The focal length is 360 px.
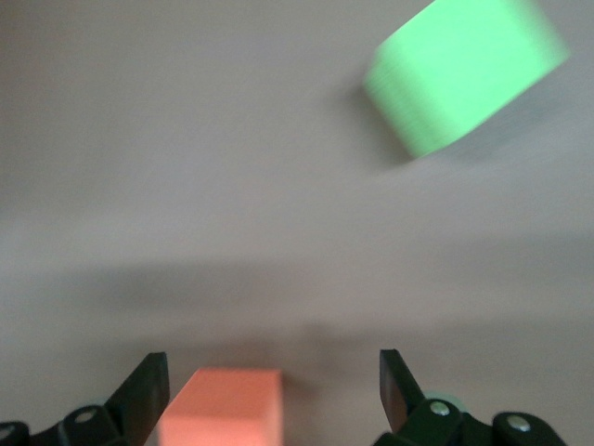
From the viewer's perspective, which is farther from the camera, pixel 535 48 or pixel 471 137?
pixel 471 137

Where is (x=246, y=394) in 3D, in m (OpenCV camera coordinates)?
(-0.032, 0.102, 0.215)

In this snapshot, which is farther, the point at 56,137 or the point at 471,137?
the point at 56,137

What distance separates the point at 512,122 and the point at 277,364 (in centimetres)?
22.2

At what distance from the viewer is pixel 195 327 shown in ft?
0.824

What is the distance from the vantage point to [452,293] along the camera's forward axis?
236mm

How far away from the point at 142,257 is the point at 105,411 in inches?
6.25

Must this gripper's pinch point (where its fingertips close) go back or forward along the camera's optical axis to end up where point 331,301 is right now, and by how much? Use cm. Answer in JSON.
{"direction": "forward", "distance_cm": 7.9}

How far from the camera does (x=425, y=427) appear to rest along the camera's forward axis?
0.314 feet

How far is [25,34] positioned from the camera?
247mm

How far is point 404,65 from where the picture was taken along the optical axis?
176 millimetres

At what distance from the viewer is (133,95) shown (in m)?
0.244

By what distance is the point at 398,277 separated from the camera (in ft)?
0.780

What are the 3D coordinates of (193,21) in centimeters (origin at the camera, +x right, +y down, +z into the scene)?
(-7.1, -13.6, 23.9)

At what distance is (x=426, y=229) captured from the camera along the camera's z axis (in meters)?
0.234

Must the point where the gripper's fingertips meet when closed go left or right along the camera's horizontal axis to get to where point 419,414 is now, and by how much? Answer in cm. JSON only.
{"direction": "right", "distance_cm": 4.5}

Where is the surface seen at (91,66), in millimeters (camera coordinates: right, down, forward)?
(-143, -109, 245)

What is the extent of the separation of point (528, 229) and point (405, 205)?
80mm

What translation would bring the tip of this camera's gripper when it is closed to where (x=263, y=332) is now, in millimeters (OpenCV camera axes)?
(-14, 15, 84)

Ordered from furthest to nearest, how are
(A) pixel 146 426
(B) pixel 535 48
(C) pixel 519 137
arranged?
1. (C) pixel 519 137
2. (B) pixel 535 48
3. (A) pixel 146 426

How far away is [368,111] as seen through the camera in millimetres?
229

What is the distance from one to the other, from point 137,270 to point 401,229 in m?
0.184

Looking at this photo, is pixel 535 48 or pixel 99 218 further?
pixel 99 218

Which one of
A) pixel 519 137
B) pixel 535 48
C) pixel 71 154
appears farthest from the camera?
pixel 71 154

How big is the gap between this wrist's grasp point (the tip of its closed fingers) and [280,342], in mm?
86

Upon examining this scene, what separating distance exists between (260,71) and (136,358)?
218mm

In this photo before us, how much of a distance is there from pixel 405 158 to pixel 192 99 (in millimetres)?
147
